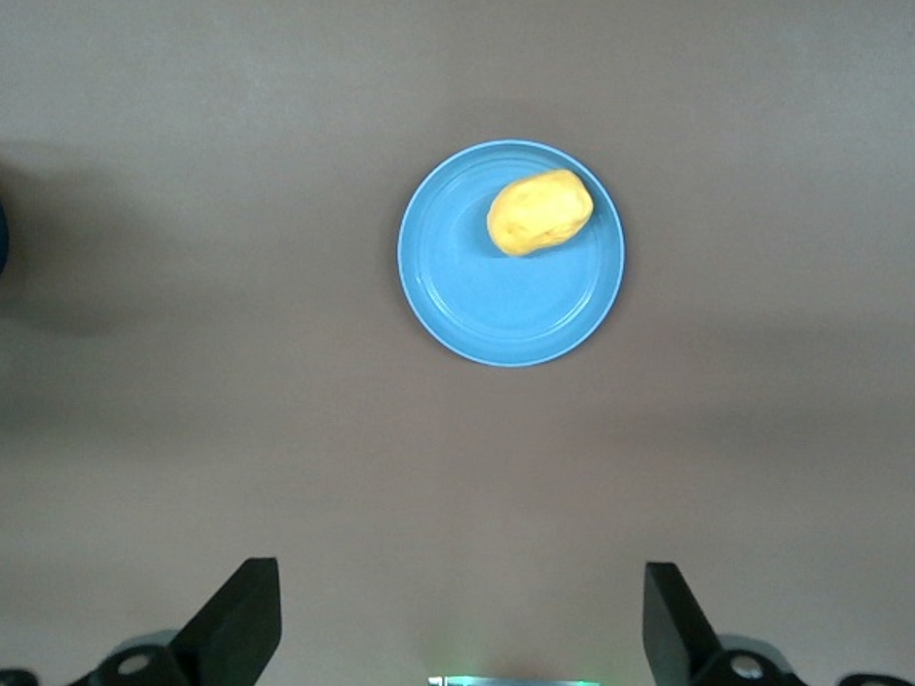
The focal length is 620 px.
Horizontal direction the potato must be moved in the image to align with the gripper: left.
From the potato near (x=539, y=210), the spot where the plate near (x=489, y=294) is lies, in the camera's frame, 0.04 m to the left, 0.06 m down and 0.06 m forward.
